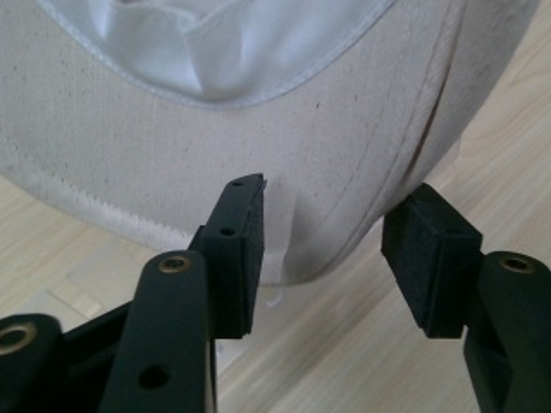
closest between the point at column 50, row 50 and the point at column 450, row 317 ... The point at column 450, row 317.
3D dist the point at column 403, row 217 to the point at column 495, row 246 ... 5.7 inches.
the point at column 403, row 217 z distance from camera ... 3.7 inches.
range the point at column 157, row 88 to the point at column 68, row 346 ... 5.0 inches.
camera-to-point at column 495, row 246 distance ... 8.0 inches.
farther item, the point at column 68, row 346 vs the point at column 321, row 184 ... The point at column 321, row 184.
